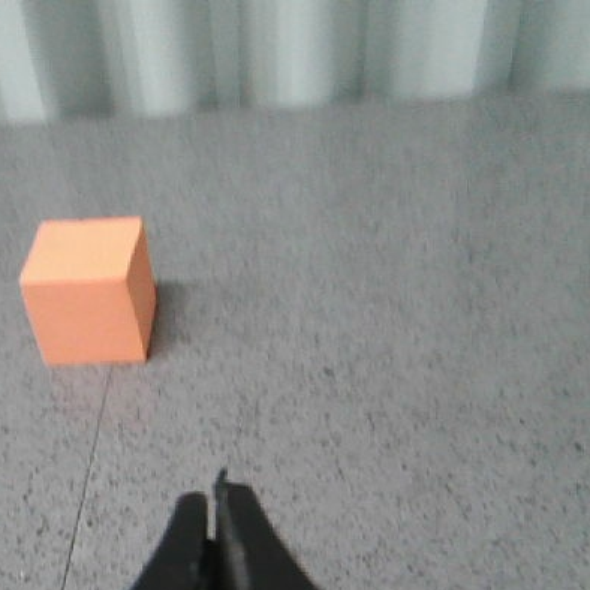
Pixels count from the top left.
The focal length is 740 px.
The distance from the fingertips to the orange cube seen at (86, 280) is 28.7 cm.
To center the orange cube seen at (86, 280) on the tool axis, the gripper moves 6.7 cm to the left and 3.5 cm down.
